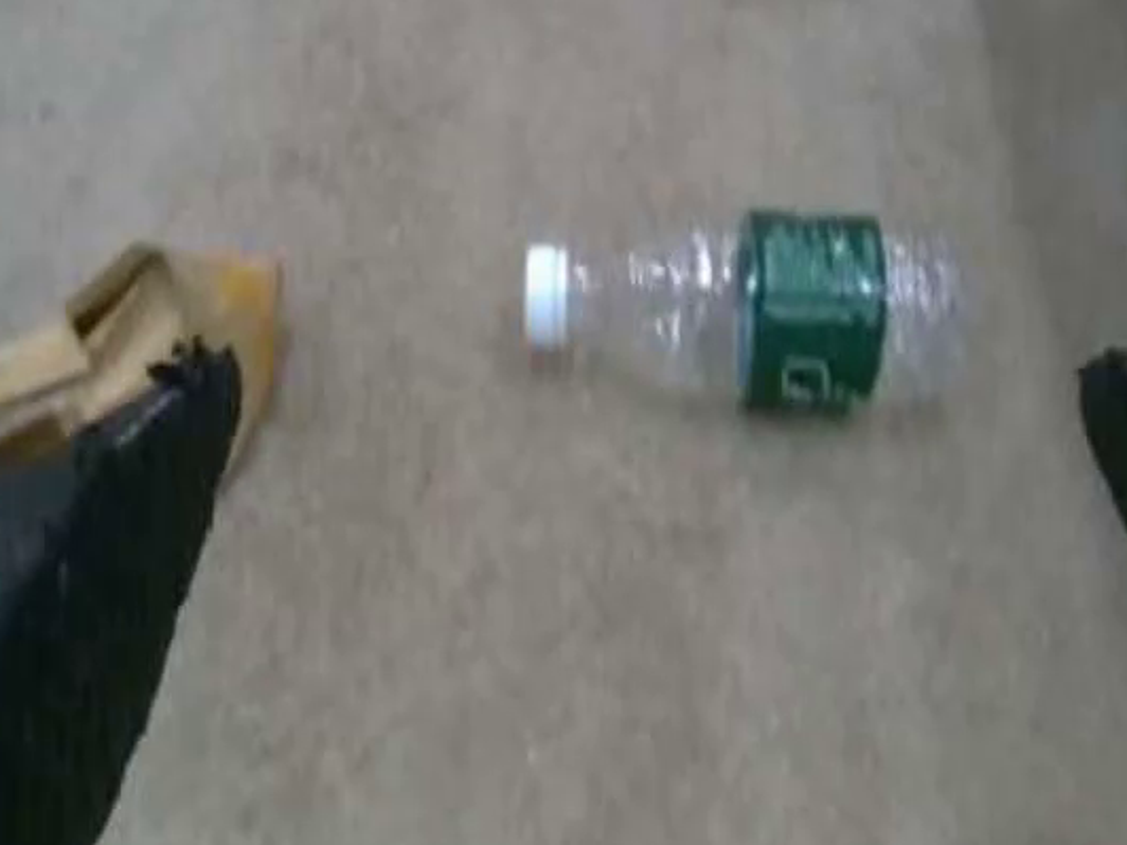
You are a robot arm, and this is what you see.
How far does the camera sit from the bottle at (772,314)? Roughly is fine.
397 mm.
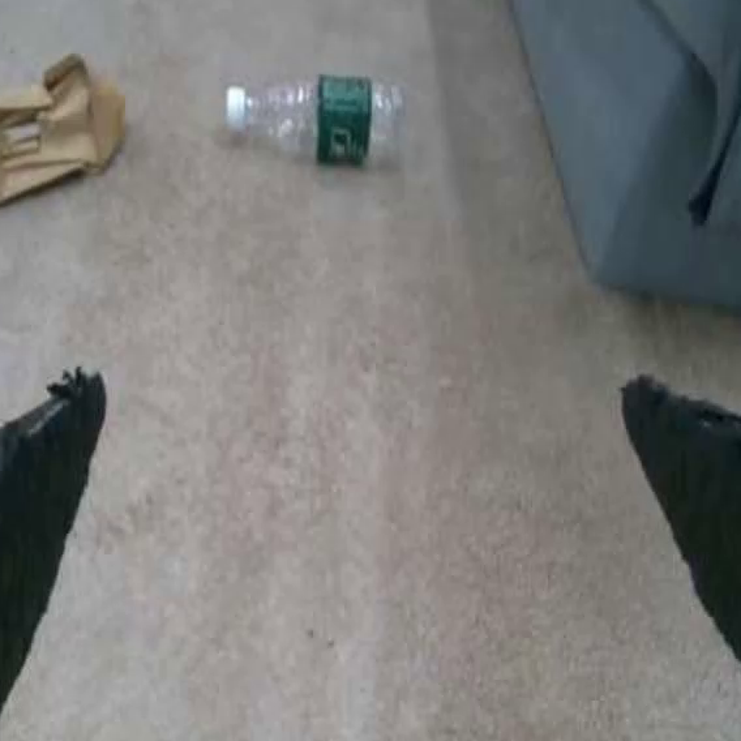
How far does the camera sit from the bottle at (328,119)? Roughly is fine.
617 mm.
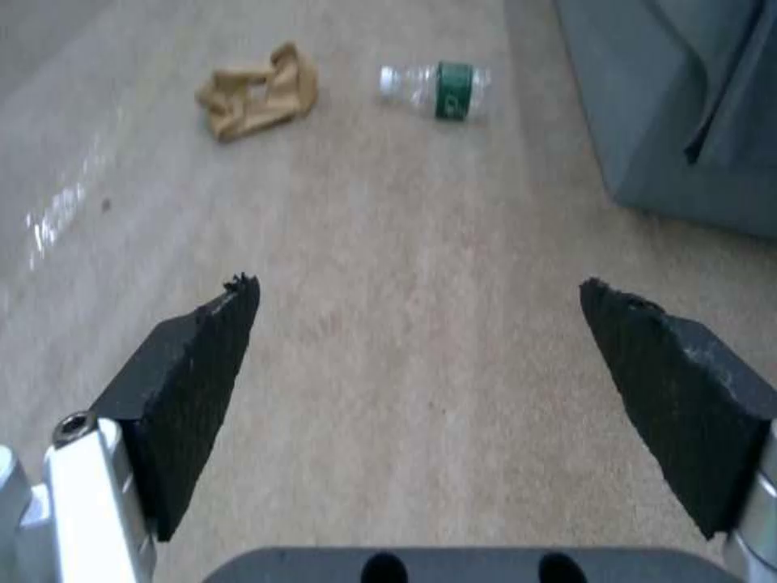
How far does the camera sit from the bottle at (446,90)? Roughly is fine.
605 mm.
